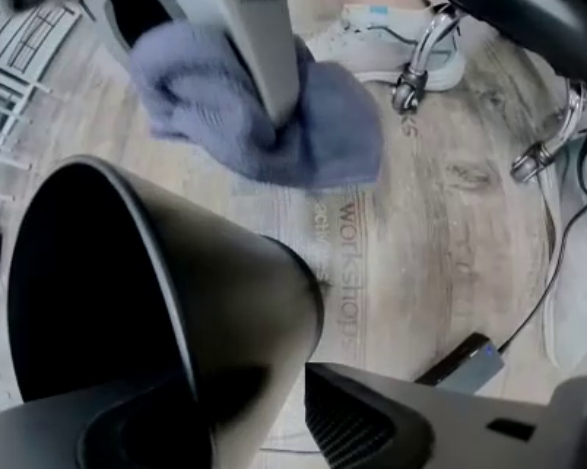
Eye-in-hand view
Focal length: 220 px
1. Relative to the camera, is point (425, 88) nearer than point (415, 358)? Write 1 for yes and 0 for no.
0
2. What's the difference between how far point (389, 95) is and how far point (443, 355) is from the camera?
Estimated 7.8 cm.
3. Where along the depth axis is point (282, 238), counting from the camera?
Around 30.9 cm.
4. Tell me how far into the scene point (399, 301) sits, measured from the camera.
I'd say 26.0 cm.
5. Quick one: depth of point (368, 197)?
The camera is 29.3 cm from point (368, 197).
